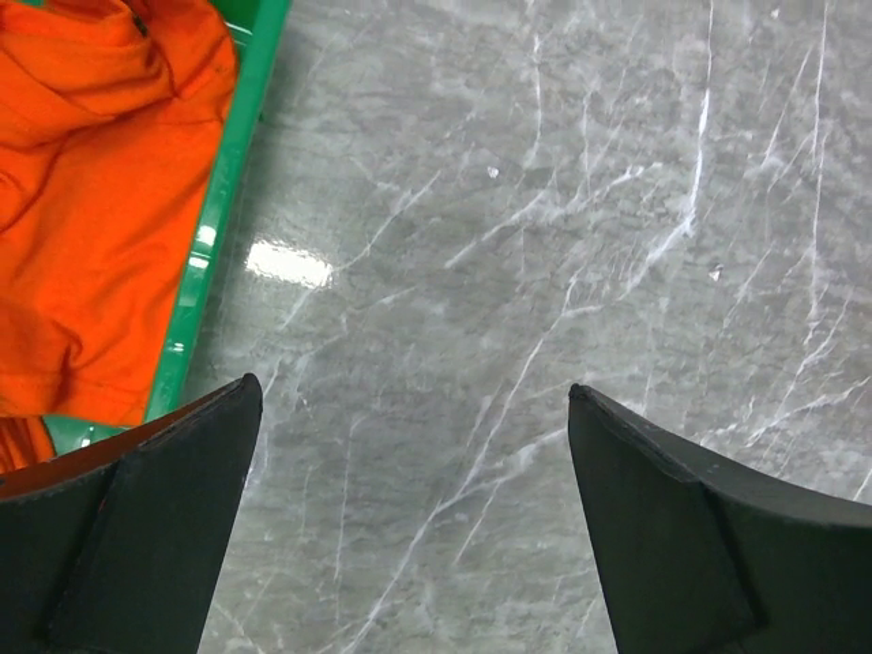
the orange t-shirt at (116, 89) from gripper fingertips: 9 in
